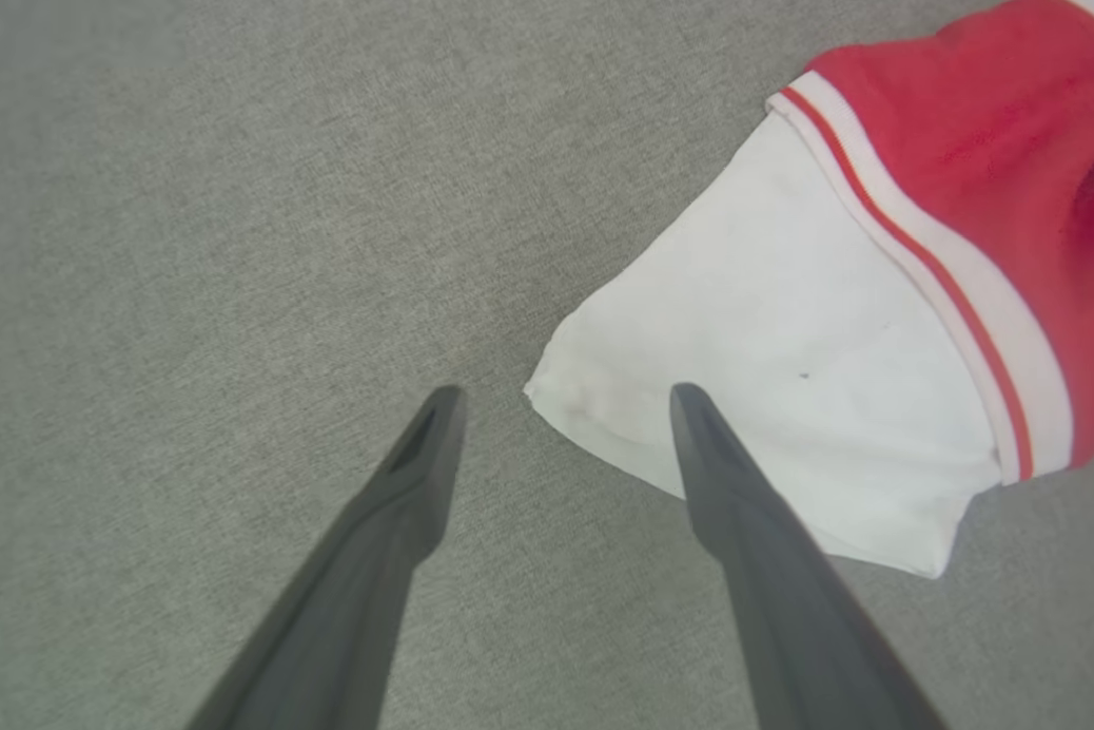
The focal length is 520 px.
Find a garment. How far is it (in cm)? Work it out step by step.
Location: (1018, 156)
Opposite edges: (811, 62), (1062, 467)
Apparent size = sqrt((1062 - 811)^2 + (467 - 62)^2) = 476 px
True size ≈ 14.8 cm
Depth = focal length * true size / apparent size = 520 * 14.8 / 476 = 16.2 cm
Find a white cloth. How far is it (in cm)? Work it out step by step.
Location: (765, 309)
Opposite edges: (646, 251), (950, 554)
Apparent size = sqrt((950 - 646)^2 + (554 - 251)^2) = 429 px
True size ≈ 13.1 cm
Depth = focal length * true size / apparent size = 520 * 13.1 / 429 = 15.9 cm
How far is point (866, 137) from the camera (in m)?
0.16
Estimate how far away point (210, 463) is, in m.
0.16
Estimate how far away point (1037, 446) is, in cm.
14.6
